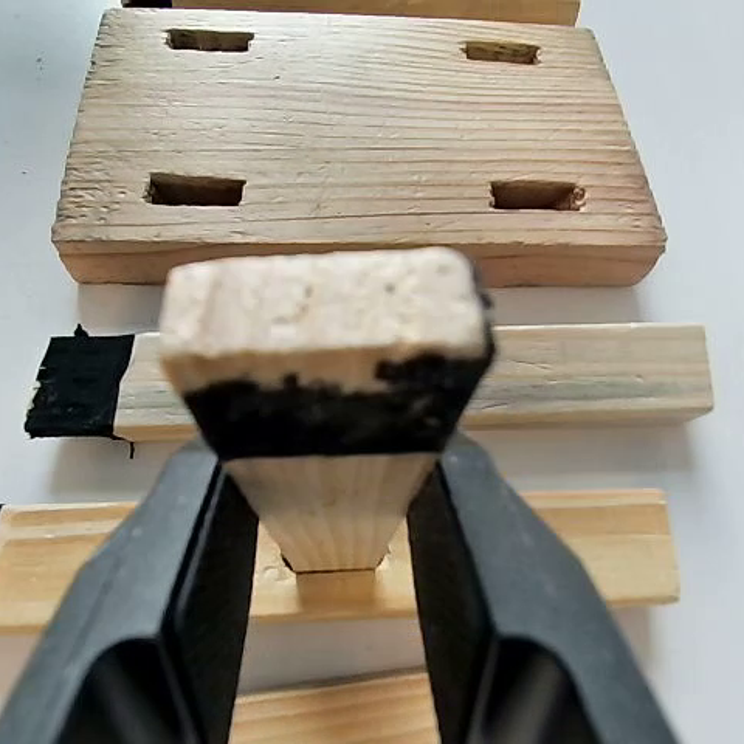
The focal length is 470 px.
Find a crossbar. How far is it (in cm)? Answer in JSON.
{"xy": [329, 332], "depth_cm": 5.1}
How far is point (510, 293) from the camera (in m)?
0.180
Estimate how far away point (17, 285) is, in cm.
17.3
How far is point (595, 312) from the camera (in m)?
0.179
